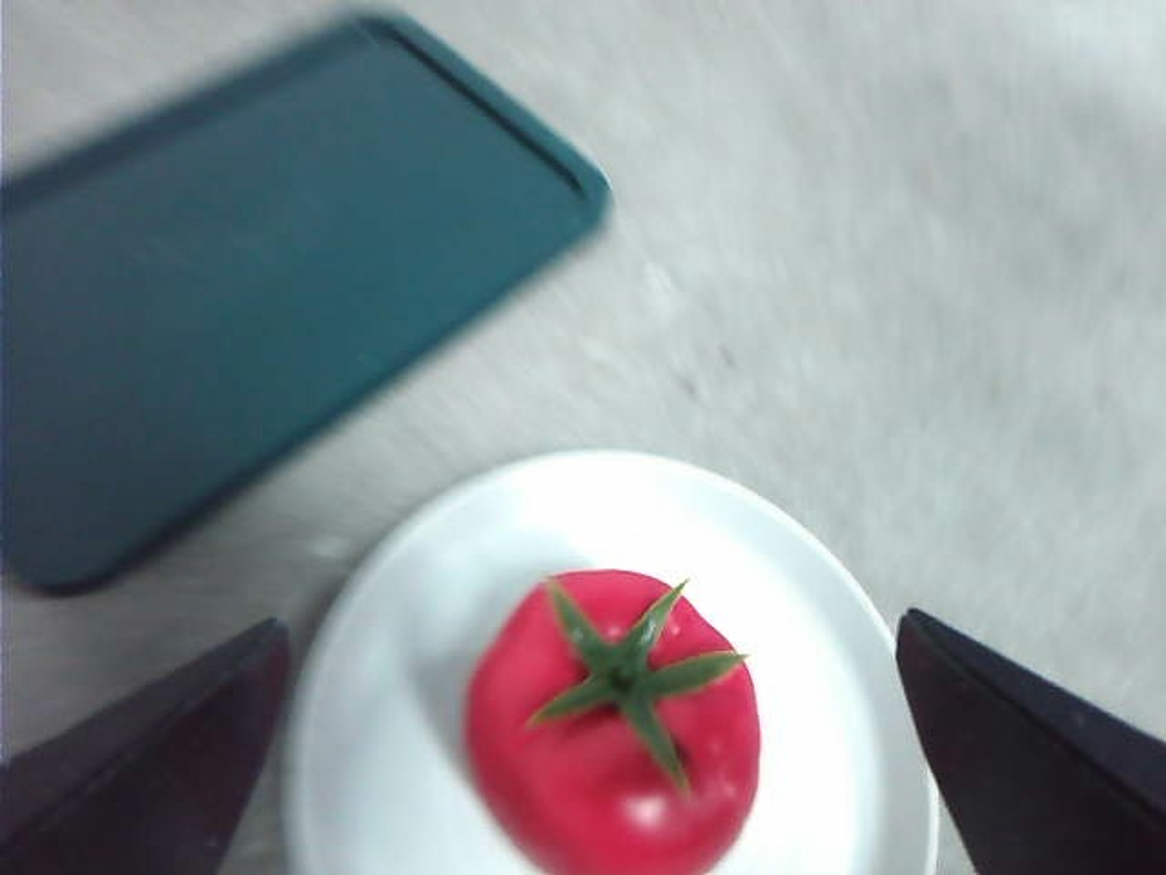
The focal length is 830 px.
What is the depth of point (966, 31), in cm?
48.8
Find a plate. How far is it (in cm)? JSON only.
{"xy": [383, 801], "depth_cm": 23.6}
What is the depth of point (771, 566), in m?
0.286
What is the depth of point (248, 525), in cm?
27.5
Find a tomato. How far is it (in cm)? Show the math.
Location: (613, 764)
Edge pixels: (465, 722), (756, 722)
Apparent span = 756 - 465 = 291 px
Physical span ≈ 7.5 cm
Depth = focal length × physical span / apparent span = 830 × 7.5 / 291 = 21.4 cm
